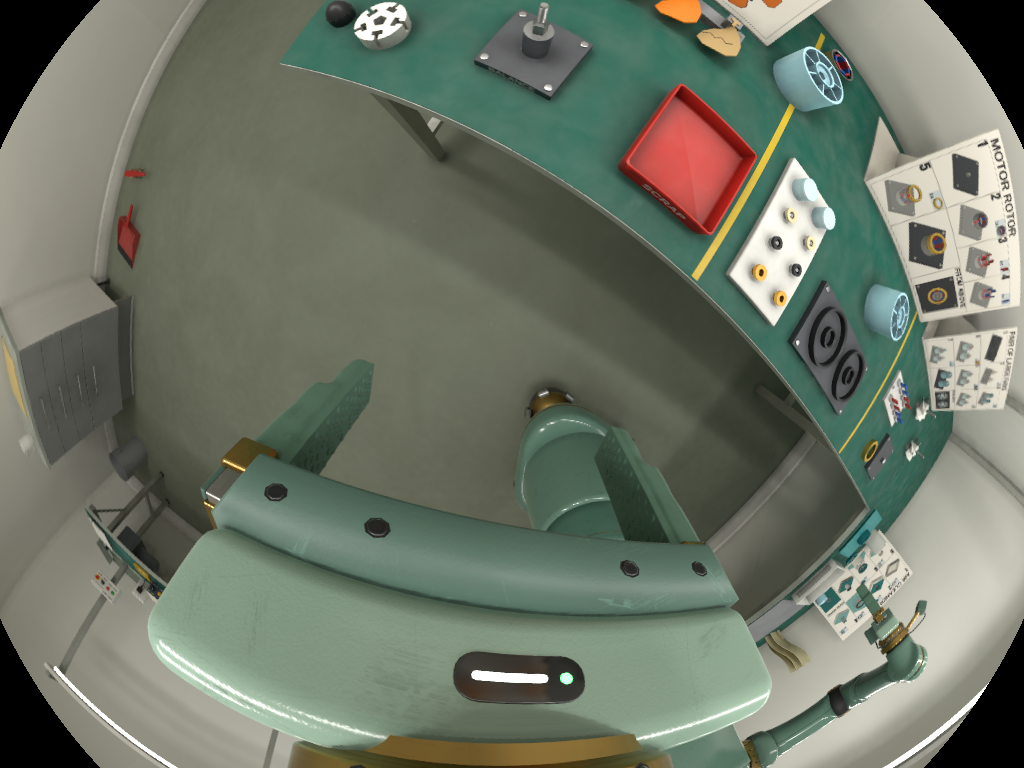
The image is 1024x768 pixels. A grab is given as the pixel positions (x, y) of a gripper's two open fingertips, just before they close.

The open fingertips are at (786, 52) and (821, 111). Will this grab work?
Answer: Yes

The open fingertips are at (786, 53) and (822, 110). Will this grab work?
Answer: Yes

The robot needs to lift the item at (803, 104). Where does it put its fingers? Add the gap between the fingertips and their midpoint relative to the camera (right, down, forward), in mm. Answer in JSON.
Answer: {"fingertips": [[788, 51], [822, 110]], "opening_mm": 90, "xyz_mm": [380, -392, 184]}

